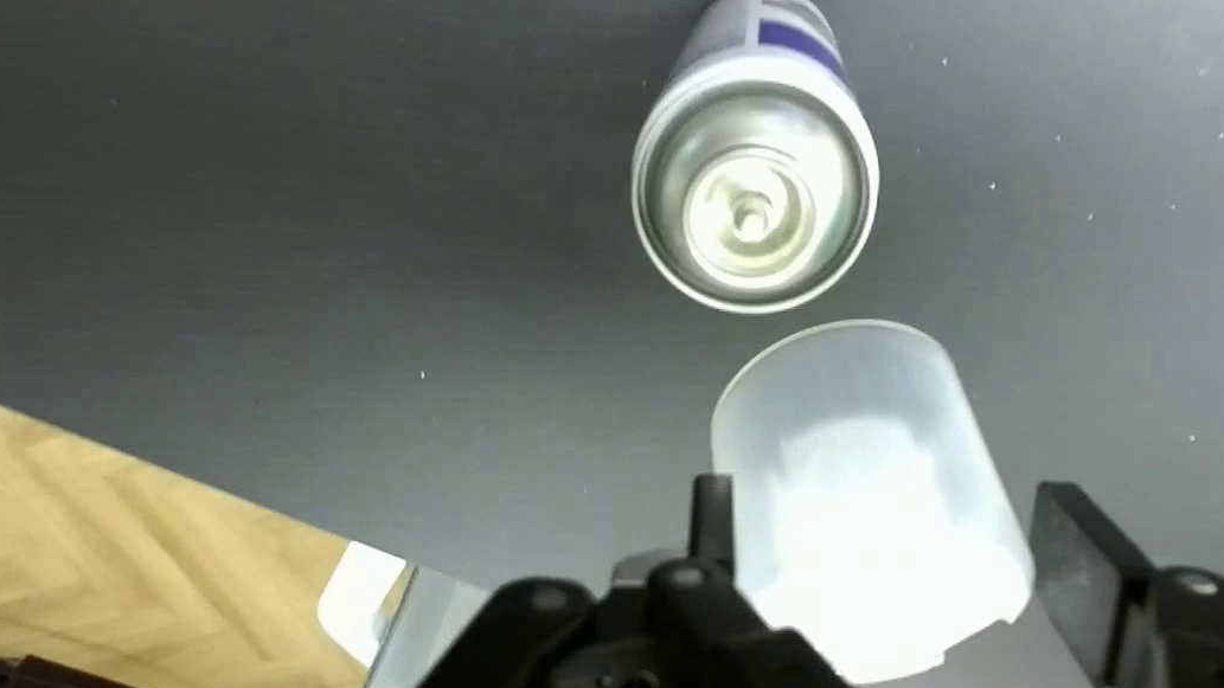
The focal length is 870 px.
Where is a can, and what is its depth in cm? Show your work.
Location: (755, 158)
Endpoints: (634, 156), (876, 156)
Size in the image = 876 - 634 = 242 px
Physical size: about 5.7 cm
Distance = focal length * physical size / size in the image = 870 * 5.7 / 242 = 20.5 cm
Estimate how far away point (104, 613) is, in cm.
166.7
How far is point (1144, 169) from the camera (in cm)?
36.8
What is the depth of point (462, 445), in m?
0.46
